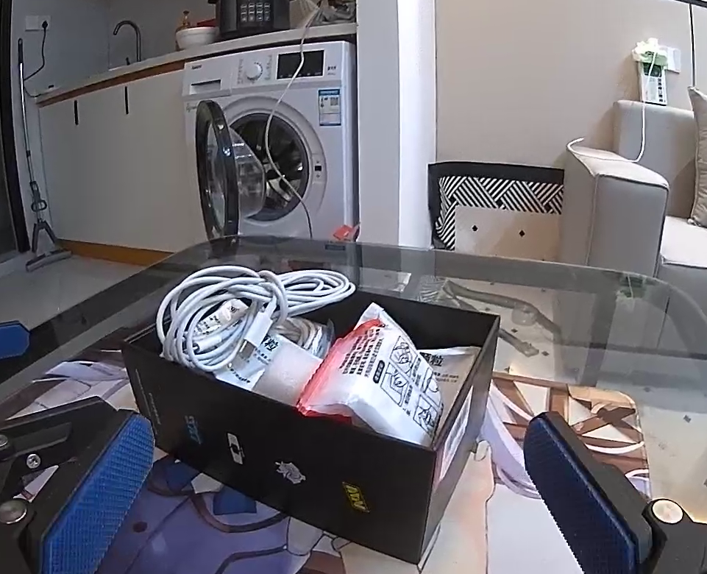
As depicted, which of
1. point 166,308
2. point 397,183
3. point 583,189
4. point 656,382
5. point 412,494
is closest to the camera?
point 412,494

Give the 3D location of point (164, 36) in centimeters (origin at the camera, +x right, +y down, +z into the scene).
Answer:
(-97.7, -131.4, 194.6)

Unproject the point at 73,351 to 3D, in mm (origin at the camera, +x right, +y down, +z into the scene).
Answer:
(-253, 58, 350)

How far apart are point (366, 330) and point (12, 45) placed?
8.226ft

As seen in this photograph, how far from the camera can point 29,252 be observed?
1.944 m

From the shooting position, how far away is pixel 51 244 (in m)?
2.015

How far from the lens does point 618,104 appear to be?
1.304 metres

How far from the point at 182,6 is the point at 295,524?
7.928ft

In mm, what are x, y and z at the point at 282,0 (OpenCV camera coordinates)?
(-242, -1003, 1336)

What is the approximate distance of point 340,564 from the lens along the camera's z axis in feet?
0.576

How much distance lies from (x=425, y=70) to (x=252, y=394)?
153.0cm

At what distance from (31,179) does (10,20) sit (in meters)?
0.876

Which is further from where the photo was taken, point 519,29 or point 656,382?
point 519,29

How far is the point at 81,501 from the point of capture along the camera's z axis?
0.066 meters

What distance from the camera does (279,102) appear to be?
1262mm

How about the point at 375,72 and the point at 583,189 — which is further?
the point at 375,72

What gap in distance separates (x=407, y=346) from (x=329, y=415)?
4.6 centimetres

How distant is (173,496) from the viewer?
210 mm

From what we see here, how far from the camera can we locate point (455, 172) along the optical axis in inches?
66.37

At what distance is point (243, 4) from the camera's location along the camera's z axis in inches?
50.11

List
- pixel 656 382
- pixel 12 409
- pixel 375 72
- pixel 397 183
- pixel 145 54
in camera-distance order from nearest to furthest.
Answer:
pixel 12 409
pixel 656 382
pixel 375 72
pixel 397 183
pixel 145 54

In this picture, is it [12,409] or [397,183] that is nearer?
[12,409]

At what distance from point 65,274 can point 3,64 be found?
1183 millimetres
